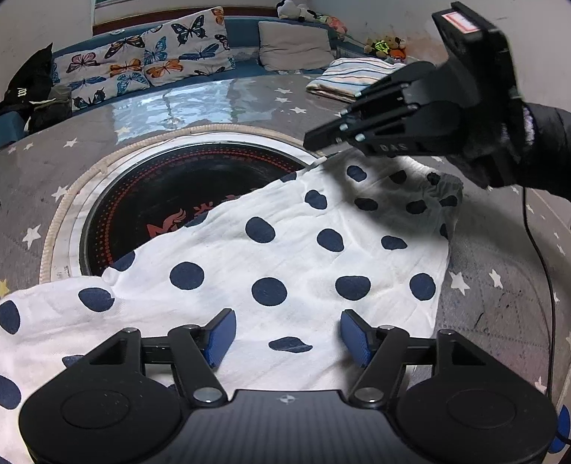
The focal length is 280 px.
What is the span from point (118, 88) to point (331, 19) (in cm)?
182.6

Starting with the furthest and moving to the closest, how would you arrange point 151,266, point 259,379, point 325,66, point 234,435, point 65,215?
point 325,66 → point 65,215 → point 151,266 → point 259,379 → point 234,435

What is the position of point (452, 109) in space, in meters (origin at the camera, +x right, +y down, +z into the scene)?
(0.122, -0.092, 0.161)

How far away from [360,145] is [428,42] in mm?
2028

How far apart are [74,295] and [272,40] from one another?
2.074 metres

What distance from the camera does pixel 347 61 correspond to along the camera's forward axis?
0.528 metres

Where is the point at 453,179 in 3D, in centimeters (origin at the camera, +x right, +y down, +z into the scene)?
(18.2, -6.0, 25.7)

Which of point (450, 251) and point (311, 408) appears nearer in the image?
point (311, 408)

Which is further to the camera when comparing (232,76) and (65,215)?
(232,76)

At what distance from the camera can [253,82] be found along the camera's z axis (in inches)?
18.48

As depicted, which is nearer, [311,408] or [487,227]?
[311,408]

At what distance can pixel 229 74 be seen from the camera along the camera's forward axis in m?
1.512

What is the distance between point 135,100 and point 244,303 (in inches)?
16.36

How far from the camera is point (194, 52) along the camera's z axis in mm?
1398

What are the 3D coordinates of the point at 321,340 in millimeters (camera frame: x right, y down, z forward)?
(20, 61, 147)

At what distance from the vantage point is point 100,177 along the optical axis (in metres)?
0.243

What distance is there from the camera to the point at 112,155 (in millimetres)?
269

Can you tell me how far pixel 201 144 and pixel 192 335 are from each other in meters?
0.256

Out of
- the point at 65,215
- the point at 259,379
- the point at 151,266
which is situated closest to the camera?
the point at 259,379

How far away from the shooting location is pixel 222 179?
0.261m

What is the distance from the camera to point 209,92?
412 mm

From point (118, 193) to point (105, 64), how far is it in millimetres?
1568

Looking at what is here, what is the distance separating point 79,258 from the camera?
0.177 m
